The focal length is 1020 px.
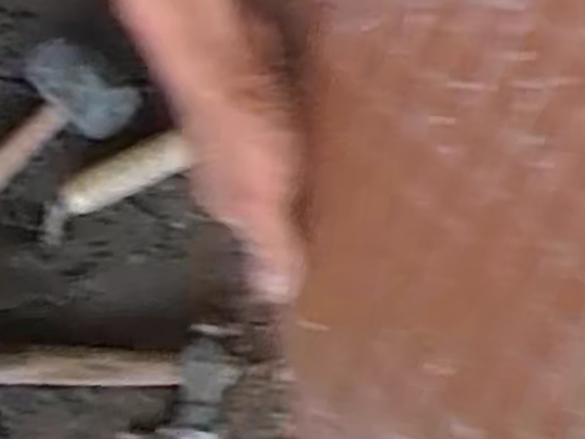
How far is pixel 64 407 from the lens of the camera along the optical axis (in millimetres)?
839

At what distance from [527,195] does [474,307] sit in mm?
51

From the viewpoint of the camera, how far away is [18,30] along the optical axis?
93.4 centimetres

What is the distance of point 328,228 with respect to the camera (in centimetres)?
44.8

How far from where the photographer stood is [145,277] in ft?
2.843

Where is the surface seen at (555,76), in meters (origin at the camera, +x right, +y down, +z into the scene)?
(0.097, -0.053, 0.374)

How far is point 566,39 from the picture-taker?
37.0 cm

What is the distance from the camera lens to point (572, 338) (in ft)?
1.229

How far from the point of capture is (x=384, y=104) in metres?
0.428

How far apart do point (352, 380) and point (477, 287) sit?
0.078 metres

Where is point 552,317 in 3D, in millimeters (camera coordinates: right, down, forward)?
(96, 36, 379)

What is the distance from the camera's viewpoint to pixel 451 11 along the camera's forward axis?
40.4 centimetres

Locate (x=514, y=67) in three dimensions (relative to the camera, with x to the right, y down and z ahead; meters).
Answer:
(0.085, -0.058, 0.386)

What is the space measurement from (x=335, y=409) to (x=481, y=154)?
0.439ft

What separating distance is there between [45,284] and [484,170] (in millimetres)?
531

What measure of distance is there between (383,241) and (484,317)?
0.184ft

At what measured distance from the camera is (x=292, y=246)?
0.448 meters
